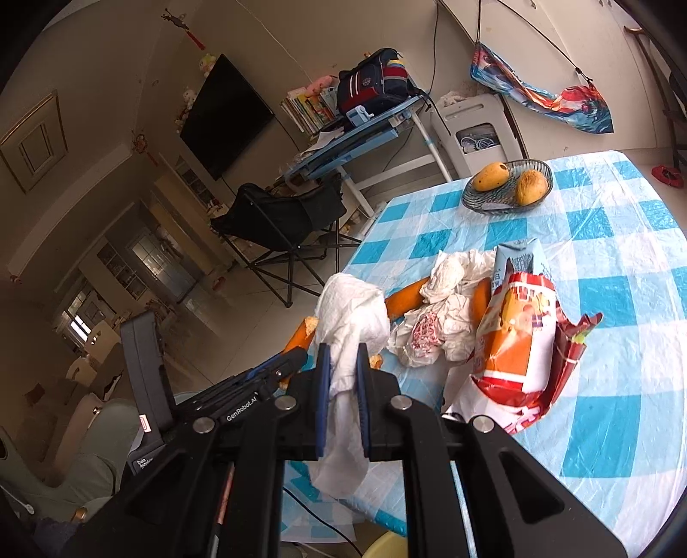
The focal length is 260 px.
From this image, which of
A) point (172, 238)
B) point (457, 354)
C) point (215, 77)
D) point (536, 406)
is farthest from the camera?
point (172, 238)

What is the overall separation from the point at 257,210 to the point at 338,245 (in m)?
0.420

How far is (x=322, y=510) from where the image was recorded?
0.524 feet

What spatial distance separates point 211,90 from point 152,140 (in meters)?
1.400

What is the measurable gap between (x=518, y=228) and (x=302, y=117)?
57.06 inches

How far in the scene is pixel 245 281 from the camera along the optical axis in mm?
2466

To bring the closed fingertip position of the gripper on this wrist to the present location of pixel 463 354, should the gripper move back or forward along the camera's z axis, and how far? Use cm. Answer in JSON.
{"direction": "forward", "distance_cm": 4.7}

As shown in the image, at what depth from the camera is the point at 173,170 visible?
8.933 feet

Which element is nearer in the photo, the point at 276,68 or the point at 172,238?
the point at 276,68

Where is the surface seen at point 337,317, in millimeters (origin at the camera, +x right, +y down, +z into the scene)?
(-3, 14, 127)

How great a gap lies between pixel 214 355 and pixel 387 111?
71.24 inches

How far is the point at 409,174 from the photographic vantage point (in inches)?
54.60

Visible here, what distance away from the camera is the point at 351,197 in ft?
5.246

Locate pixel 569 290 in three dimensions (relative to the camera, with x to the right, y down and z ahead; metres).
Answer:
(0.193, 0.002, 0.163)

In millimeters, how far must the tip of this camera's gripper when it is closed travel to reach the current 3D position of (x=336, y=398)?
28

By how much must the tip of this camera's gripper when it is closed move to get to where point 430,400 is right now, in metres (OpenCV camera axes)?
(0.067, 0.051, 0.056)

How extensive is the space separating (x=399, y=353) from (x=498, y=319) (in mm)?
118

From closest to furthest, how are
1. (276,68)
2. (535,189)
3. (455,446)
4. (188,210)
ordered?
(455,446) → (535,189) → (276,68) → (188,210)

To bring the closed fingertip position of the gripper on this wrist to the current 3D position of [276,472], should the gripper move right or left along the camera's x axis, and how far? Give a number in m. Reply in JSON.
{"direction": "left", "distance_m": 0.017}

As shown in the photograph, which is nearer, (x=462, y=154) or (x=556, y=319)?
(x=556, y=319)

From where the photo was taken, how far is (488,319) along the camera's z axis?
0.146 m

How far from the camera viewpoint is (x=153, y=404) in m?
0.117

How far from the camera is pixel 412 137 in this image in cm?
123.8

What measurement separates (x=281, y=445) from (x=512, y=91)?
120.7cm

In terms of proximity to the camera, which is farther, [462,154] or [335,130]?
[335,130]

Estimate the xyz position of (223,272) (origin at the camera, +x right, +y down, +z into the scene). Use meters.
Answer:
(-1.762, -0.232, 3.612)

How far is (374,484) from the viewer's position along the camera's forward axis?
153mm
